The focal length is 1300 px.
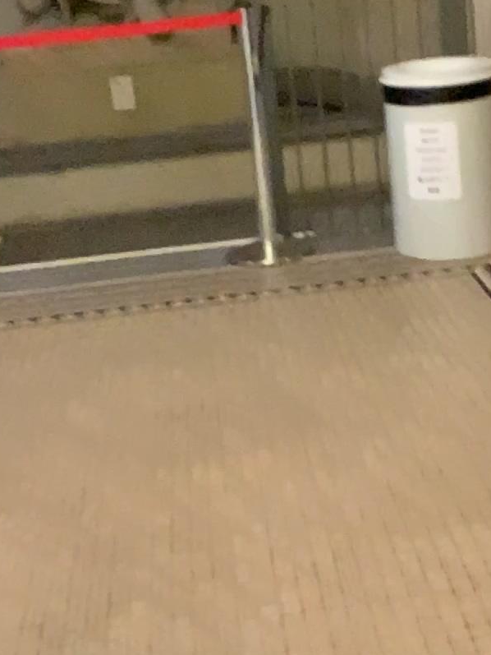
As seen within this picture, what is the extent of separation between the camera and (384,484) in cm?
324

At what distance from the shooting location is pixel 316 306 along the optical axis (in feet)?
15.2

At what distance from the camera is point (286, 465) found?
11.2ft

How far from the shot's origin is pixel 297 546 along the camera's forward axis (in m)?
2.99

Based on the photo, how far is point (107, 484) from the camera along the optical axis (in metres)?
3.41

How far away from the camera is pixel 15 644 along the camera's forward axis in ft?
9.00

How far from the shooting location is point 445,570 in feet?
9.25

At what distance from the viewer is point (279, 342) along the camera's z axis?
169 inches

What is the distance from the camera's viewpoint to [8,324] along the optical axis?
477cm
